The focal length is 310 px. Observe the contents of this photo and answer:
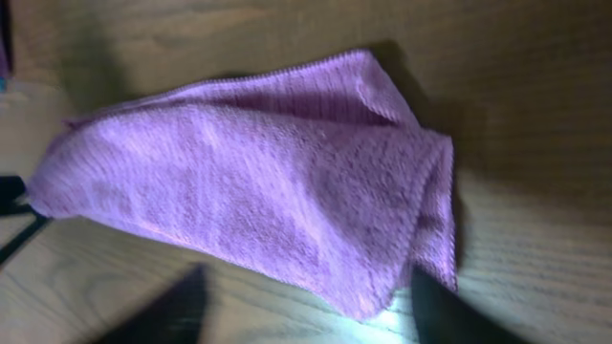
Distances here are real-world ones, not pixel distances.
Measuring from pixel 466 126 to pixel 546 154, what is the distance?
1.14 inches

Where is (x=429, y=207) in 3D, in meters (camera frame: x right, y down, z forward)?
(0.050, 0.015, 0.122)

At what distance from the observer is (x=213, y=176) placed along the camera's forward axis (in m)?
0.18

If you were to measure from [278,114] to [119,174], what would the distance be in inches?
5.54

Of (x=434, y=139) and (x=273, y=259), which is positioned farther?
(x=273, y=259)

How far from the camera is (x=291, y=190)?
144 millimetres

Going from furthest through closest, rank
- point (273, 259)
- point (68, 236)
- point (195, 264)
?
point (68, 236)
point (195, 264)
point (273, 259)

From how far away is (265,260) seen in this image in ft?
0.55

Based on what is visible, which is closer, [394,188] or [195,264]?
[394,188]

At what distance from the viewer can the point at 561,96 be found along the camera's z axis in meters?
0.11

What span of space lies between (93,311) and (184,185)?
0.24m

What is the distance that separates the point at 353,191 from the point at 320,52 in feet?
0.25

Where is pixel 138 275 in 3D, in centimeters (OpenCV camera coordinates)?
(-14.4, 9.1, 26.8)

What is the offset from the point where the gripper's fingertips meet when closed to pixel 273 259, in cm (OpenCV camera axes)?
(-1.5, 1.2, 6.8)

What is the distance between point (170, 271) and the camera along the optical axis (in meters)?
0.24

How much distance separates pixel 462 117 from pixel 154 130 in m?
0.18

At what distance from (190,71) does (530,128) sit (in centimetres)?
19.0

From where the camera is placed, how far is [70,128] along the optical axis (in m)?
0.25

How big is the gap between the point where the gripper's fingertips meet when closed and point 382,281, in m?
0.04

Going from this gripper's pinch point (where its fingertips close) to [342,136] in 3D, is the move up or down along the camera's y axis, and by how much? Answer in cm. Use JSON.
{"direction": "up", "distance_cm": 5.0}

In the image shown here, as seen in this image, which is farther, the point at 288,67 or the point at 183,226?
the point at 183,226

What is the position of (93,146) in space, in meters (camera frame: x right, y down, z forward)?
(-0.154, -0.018, 0.226)

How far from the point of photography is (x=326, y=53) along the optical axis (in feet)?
0.50

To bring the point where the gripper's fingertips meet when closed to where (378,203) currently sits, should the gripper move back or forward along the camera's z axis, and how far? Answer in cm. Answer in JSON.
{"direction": "forward", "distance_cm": 2.4}

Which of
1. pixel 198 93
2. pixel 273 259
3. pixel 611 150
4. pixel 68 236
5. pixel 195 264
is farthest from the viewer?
pixel 68 236

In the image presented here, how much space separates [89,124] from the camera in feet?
0.76

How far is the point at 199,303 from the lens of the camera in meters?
0.08
